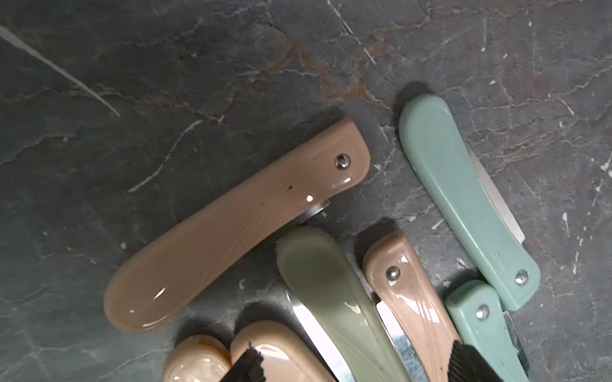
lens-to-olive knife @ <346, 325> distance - 13.1 cm
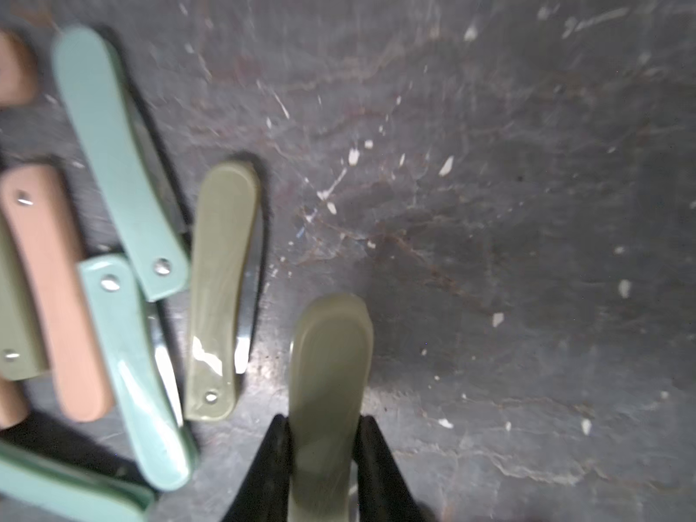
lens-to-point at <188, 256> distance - 11.4 cm
